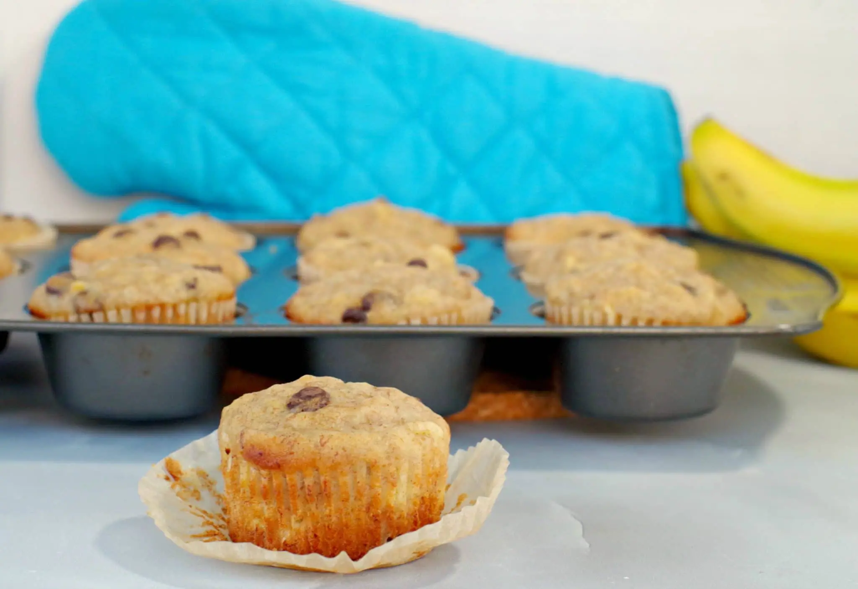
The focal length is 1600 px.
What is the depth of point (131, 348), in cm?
56.6
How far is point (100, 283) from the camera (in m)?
0.594
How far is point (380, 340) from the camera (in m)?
0.568
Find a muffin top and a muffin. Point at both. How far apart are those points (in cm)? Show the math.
Muffin top: at (324, 424), depth: about 46.2 cm
Muffin: at (331, 466), depth: about 45.2 cm
Gap across the image: about 1.1 cm
Depth gap = 46.2 - 45.2 = 1.0 cm
Distance = sqrt(gap across the image^2 + depth gap^2) = sqrt(1.1^2 + 1.0^2) = 1.5 cm
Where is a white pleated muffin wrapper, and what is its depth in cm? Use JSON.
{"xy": [210, 534], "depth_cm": 47.6}
